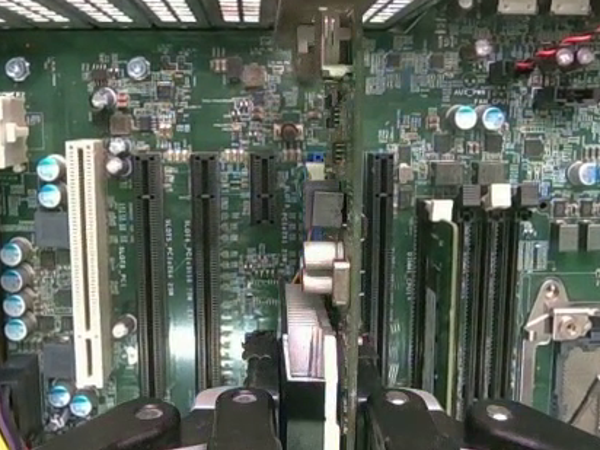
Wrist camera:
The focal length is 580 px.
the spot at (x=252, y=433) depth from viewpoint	96 millimeters.
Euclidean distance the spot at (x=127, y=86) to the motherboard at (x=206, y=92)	27 millimeters.
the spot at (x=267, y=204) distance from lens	198 millimeters.
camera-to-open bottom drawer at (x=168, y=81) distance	Not in the image.
